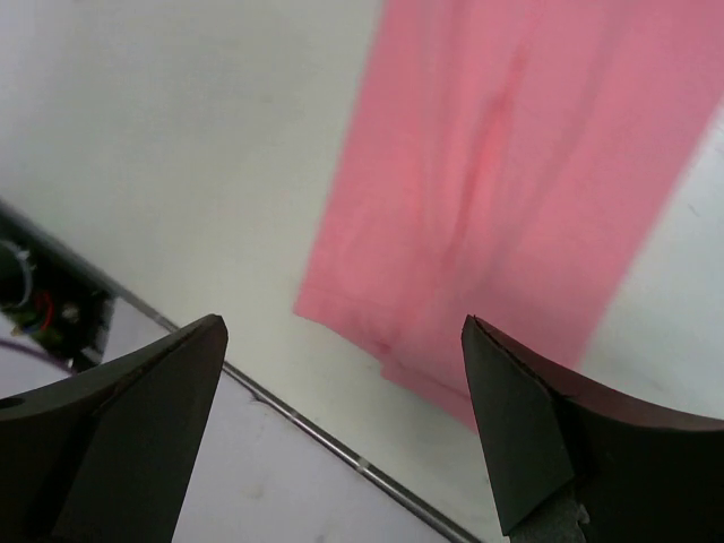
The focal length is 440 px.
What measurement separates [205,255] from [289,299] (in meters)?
0.082

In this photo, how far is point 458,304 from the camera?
0.279 meters

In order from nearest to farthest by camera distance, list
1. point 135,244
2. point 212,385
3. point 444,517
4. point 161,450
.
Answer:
point 161,450
point 212,385
point 444,517
point 135,244

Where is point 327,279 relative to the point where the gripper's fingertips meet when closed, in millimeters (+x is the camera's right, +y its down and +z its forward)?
(-18, -15, 163)

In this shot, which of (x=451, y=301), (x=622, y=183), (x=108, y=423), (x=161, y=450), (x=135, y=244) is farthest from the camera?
(x=135, y=244)

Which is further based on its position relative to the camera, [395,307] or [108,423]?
[395,307]

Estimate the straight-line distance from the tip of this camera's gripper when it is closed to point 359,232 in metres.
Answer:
0.155

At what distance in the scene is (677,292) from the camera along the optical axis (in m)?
0.233

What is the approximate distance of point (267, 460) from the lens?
35.9 cm

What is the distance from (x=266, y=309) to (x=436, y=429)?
151 mm

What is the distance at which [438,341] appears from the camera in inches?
11.35

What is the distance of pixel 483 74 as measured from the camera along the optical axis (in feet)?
0.820

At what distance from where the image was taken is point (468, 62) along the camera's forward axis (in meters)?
0.252

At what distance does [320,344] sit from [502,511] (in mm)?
223

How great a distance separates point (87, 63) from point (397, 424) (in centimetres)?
38.3

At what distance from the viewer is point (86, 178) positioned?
1.276ft

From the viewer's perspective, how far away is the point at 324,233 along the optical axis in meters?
0.307

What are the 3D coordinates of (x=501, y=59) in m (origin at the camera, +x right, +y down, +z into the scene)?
(0.078, -0.122, 0.245)

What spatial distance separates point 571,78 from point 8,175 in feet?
1.640

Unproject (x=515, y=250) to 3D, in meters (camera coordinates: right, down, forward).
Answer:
(0.090, -0.016, 0.260)

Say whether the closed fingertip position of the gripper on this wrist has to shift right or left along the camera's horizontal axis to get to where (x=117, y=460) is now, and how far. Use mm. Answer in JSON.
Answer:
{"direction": "left", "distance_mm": 41}

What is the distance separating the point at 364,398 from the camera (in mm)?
318

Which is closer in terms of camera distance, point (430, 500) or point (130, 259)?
point (430, 500)

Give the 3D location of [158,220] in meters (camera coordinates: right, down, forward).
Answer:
(-0.168, -0.048, 0.364)

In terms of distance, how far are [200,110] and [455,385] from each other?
0.269 metres

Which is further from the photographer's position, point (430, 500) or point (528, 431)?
point (430, 500)

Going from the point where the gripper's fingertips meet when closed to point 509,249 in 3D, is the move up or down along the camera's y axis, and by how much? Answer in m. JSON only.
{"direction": "up", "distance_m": 0.034}
